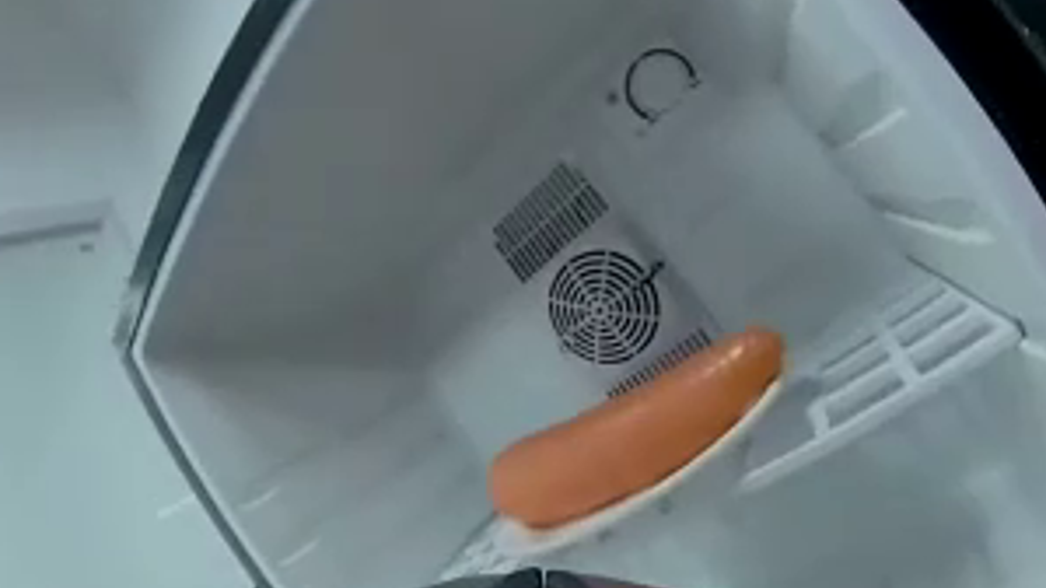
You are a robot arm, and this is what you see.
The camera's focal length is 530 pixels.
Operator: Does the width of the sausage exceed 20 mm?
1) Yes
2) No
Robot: 1
